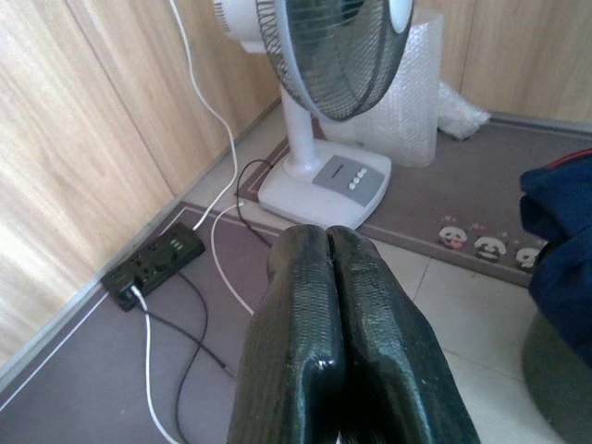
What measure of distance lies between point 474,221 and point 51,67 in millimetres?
772

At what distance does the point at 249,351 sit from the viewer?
2.47 inches

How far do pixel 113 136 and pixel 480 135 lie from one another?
0.796 meters

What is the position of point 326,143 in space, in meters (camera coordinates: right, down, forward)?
(0.061, -0.173, 0.860)

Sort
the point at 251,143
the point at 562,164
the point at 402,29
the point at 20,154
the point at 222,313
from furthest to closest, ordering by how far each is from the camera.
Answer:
the point at 251,143, the point at 222,313, the point at 20,154, the point at 402,29, the point at 562,164

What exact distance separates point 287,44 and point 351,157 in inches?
17.16

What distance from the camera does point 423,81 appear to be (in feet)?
2.428

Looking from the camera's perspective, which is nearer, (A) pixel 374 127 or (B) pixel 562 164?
(B) pixel 562 164

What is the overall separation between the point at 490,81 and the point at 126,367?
0.950m

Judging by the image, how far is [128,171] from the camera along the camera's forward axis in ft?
2.468

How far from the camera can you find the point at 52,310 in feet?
2.278

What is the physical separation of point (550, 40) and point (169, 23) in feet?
2.472

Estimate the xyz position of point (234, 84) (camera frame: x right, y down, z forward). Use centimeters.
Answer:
(-16.3, -33.6, 93.7)

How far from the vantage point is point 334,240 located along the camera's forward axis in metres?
0.086

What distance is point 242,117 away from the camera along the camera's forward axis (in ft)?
3.294

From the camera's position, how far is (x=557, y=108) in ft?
2.730

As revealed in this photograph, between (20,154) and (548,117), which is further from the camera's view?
(548,117)

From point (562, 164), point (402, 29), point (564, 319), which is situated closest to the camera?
point (564, 319)

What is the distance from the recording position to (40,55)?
21.82 inches

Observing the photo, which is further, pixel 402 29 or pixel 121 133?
pixel 121 133

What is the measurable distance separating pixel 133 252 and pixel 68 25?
435 mm

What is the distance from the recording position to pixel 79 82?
2.016 ft

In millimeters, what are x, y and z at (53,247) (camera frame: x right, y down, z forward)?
(-434, 48, 660)
